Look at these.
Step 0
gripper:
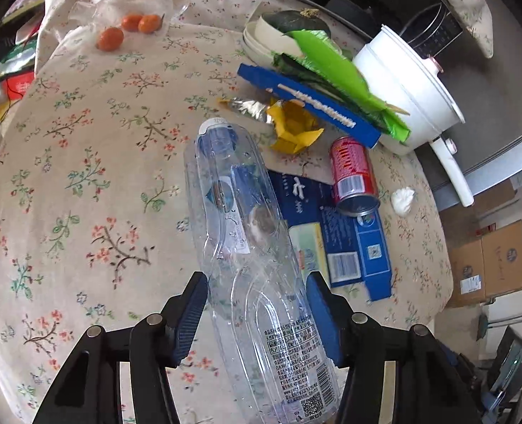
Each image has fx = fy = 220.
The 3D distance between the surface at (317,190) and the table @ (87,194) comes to 232 millimeters.
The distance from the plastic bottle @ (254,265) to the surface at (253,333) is 36 millimeters.
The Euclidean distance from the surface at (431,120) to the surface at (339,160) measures 214 millimeters.
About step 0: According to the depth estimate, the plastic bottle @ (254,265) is 112 millimeters from the camera.
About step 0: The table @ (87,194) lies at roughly 140 millimeters from the camera.
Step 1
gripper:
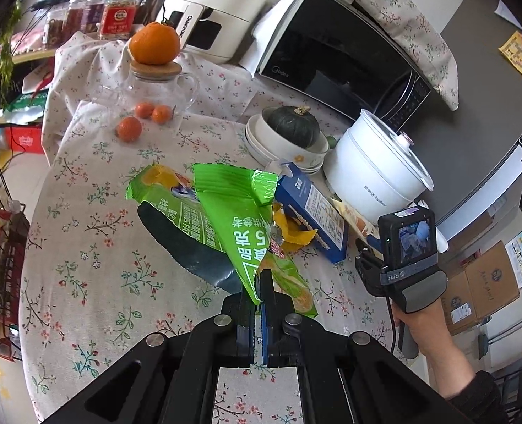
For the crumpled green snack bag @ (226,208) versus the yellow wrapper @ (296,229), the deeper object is the yellow wrapper.
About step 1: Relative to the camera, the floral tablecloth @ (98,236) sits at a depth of 193 millimeters.
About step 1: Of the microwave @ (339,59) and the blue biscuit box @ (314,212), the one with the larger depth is the microwave.
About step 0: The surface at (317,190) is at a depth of 240 millimeters.
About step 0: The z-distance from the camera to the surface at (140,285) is 137 millimeters.
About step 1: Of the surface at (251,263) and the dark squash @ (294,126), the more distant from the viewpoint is the dark squash @ (294,126).
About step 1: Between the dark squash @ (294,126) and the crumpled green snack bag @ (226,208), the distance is 292 millimeters.
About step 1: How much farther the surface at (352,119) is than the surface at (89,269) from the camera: 362 millimeters.
